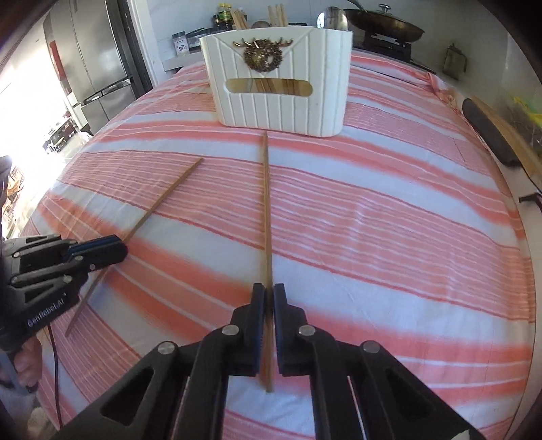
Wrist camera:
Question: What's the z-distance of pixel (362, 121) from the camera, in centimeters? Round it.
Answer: 23 centimeters

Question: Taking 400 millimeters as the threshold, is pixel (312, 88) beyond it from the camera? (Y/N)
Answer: N

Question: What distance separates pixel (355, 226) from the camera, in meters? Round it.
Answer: 0.15 meters

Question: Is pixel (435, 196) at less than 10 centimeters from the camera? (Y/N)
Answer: N

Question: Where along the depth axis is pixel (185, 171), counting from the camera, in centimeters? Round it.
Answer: 20 centimeters

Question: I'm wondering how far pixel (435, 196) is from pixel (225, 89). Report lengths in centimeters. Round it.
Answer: 25 centimeters

